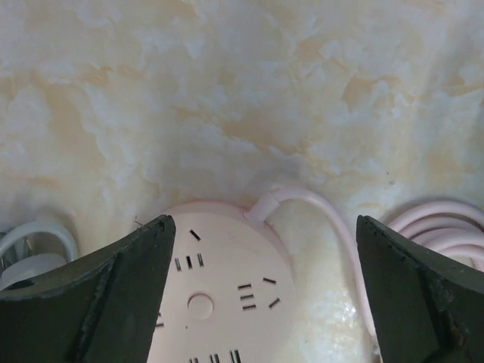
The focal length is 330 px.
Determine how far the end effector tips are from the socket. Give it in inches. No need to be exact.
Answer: 3 in
